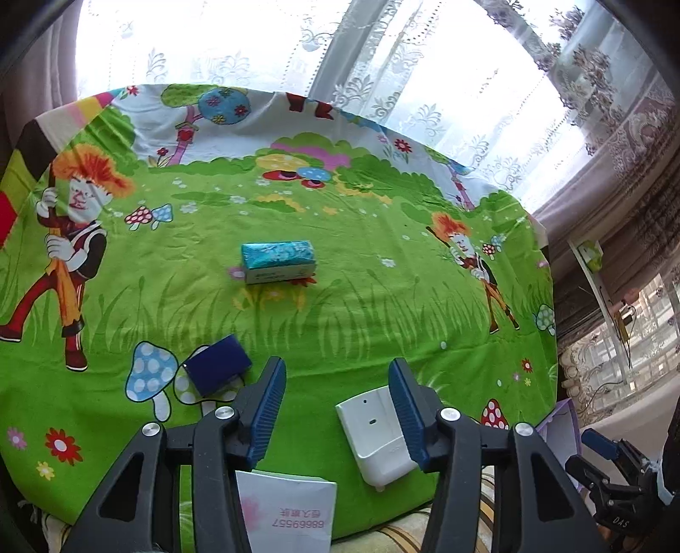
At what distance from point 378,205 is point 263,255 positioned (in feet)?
0.776

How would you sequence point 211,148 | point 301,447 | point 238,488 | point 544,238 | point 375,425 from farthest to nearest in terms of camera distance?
point 544,238 → point 211,148 → point 375,425 → point 301,447 → point 238,488

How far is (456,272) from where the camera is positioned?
0.391 meters

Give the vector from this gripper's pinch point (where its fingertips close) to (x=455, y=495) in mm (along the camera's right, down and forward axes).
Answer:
(28, 12, -88)

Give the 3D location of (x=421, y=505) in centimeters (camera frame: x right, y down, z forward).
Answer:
(8.5, 20.8, 18.6)

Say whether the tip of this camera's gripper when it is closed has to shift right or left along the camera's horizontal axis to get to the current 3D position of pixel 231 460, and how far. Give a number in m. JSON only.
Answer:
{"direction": "left", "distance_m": 0.031}

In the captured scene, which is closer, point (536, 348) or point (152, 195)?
point (152, 195)

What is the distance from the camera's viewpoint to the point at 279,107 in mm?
386

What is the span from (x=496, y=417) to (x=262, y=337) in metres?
0.309

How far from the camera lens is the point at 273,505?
126 millimetres

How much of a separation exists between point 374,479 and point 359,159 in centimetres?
49.0

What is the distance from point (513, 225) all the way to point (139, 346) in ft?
2.157

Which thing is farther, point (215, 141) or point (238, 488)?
point (215, 141)

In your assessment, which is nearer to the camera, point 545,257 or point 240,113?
point 240,113

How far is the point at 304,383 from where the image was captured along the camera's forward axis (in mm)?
215

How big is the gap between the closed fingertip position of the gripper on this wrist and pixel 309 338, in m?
0.113

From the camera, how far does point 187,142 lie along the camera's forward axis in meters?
0.318

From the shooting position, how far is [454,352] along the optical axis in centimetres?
29.9

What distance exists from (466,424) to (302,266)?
209mm

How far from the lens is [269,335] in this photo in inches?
8.91

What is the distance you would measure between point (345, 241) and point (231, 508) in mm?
310

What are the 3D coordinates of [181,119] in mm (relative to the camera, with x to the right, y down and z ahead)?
(-254, -288, 306)

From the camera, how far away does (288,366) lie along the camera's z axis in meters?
0.218

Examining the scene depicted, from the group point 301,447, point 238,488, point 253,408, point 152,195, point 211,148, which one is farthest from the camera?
point 211,148

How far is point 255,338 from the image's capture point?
0.718ft

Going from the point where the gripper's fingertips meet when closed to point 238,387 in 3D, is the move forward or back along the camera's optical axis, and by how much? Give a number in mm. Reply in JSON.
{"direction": "forward", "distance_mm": 62}

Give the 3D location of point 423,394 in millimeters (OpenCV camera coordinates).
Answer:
(32, 37, 88)
